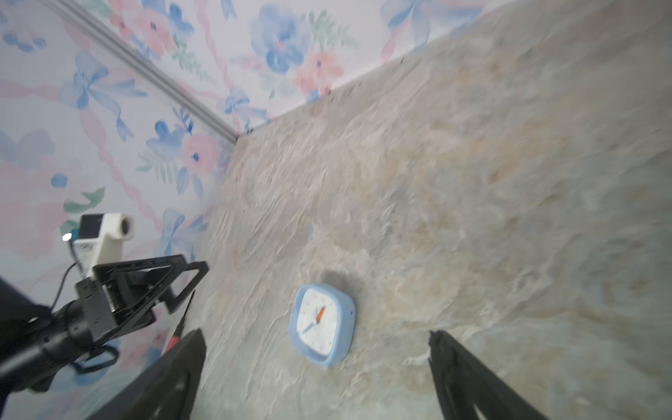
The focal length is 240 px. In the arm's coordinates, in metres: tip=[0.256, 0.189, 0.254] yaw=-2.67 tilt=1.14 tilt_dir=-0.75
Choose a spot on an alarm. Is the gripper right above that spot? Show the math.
Alarm: pixel (323, 312)
Going straight down, the gripper lands at: (449, 361)
Offset right in the picture ≈ -0.144 m
Offset up in the picture ≈ 0.056 m
Picture right, in the arm's axes = (cos(yaw), sin(yaw)) = (cos(-2.67), sin(-2.67)) = (-0.891, -0.454)
Picture up, in the arm's axes = (-sin(yaw), cos(yaw)) = (0.454, -0.891)
Move = offset right · picture right + offset up · picture up = -0.144 · (-0.891, -0.454) + 0.056 · (0.454, -0.891) = (0.154, 0.015) m
Target = tip + move = (0.256, 0.189) + (0.154, 0.015) = (0.410, 0.204) m
Length of the move = √(0.154² + 0.015²) = 0.155 m
Lined up (within 0.02 m)? 0.155 ≥ 0.02, so no
